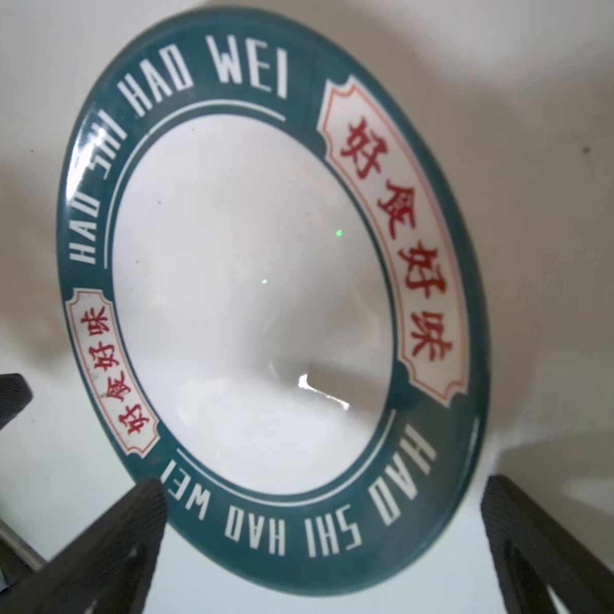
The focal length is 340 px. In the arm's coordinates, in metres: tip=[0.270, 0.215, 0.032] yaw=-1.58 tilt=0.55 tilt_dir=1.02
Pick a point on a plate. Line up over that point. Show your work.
Plate: at (273, 292)
Spot straight below the gripper: (353, 448)
Error right in the picture ≈ -0.028 m
Error up in the picture ≈ 0.049 m
Picture right, in the arm's axes = (cos(yaw), sin(yaw)) = (cos(-1.58), sin(-1.58)) = (-0.009, -1.000)
Picture up, in the arm's axes = (-sin(yaw), cos(yaw)) = (1.000, -0.009)
Move = error right * picture right + error up * picture up = -0.028 * (-0.009, -1.000) + 0.049 * (1.000, -0.009) = (0.049, 0.028) m
Goal = tip + move = (0.270, 0.215) + (0.049, 0.028) = (0.319, 0.243) m
Length of the move = sqrt(0.049^2 + 0.028^2) = 0.056 m
Lined up to begin with (within 0.02 m)? 0.056 >= 0.02, so no
